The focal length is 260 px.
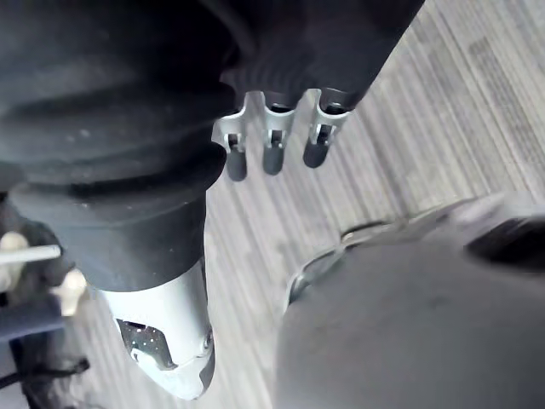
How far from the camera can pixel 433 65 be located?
52.0cm

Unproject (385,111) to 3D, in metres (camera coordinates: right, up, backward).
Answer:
(0.260, 0.228, -0.566)

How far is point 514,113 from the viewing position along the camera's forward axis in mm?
464

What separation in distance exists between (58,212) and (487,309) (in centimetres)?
16.1

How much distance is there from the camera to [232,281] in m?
0.777

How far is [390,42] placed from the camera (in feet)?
0.254

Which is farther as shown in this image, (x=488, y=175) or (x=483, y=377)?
(x=488, y=175)

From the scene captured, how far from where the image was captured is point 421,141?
53.5 centimetres

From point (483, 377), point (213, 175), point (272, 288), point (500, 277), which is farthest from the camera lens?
point (272, 288)

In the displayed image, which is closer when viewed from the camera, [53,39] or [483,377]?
[53,39]

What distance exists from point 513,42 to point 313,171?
43.7 centimetres

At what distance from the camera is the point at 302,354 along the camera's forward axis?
16.0 centimetres

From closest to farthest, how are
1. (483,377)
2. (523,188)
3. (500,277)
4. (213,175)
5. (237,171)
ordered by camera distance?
(213,175) < (483,377) < (500,277) < (237,171) < (523,188)

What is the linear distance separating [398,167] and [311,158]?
459 millimetres

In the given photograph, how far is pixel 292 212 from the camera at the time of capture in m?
0.678

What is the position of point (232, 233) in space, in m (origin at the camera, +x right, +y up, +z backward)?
(-0.105, -0.055, -0.774)

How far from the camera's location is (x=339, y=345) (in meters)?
0.148

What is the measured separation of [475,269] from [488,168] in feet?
1.580

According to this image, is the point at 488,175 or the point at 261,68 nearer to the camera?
the point at 261,68

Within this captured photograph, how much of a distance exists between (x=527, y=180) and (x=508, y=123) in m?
0.110

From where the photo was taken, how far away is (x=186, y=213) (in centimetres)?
6.8

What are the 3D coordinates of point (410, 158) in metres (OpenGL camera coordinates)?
(0.303, 0.120, -0.546)

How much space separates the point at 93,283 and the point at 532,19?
0.747 meters
